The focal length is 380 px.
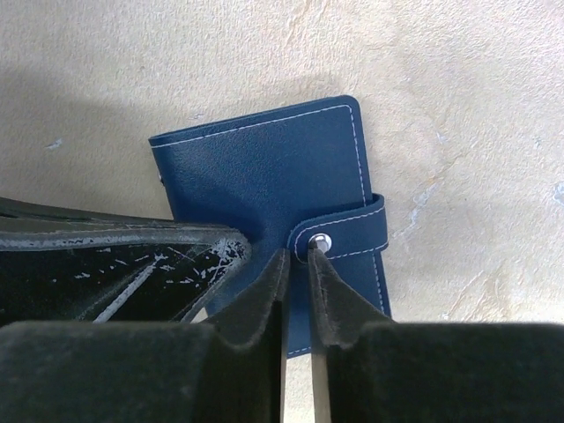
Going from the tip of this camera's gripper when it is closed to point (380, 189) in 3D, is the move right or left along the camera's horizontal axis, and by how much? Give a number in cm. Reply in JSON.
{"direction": "right", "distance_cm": 3.6}

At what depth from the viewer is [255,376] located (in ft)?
0.162

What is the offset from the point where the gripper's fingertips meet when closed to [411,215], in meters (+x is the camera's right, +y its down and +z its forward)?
(0.051, -0.016, 0.021)

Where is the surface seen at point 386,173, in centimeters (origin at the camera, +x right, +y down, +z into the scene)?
(4.5, -1.6, 16.3)

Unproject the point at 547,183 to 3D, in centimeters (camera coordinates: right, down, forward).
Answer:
(12.3, -1.3, 17.0)

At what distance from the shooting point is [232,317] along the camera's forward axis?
8.2 cm

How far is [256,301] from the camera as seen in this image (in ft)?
0.304

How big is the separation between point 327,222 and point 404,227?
4.4 centimetres

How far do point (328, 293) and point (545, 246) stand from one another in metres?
0.144

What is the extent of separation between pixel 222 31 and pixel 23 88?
75 millimetres

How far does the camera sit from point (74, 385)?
32 millimetres

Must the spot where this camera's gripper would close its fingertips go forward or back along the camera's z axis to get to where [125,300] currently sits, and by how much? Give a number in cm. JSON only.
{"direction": "back", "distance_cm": 3.6}

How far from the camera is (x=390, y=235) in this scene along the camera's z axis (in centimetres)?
17.2

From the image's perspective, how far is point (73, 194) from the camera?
0.157 metres

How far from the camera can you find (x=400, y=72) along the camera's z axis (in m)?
0.151

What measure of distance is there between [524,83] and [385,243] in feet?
0.295

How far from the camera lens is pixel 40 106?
146 millimetres

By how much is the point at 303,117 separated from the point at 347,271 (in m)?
0.065

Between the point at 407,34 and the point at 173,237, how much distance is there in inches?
4.55

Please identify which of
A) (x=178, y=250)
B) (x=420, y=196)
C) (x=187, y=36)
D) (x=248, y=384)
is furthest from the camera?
(x=420, y=196)

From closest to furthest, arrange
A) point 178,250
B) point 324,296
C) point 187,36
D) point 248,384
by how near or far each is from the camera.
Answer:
point 248,384, point 324,296, point 178,250, point 187,36

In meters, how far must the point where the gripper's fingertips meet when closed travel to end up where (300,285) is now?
0.013

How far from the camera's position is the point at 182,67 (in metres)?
0.145

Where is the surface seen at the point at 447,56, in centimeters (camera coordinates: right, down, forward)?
(6.6, -6.2, 15.0)

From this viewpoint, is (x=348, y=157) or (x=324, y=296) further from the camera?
(x=348, y=157)
